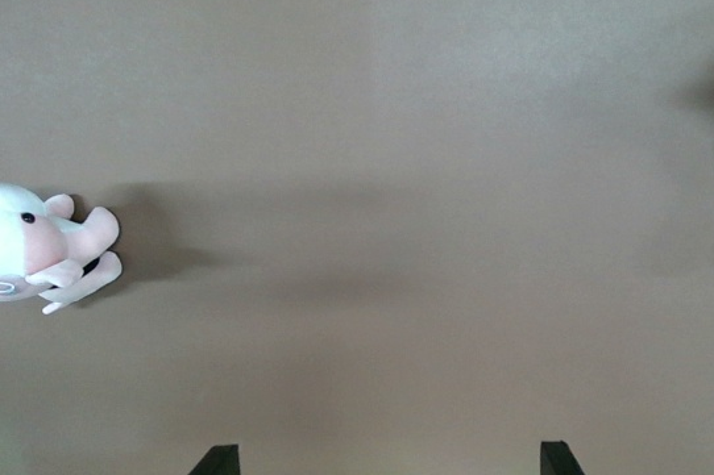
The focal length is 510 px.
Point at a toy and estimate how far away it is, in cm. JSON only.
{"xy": [50, 251], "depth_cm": 49.7}
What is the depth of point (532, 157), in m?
0.572
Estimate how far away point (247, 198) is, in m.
0.596
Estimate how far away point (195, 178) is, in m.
0.590
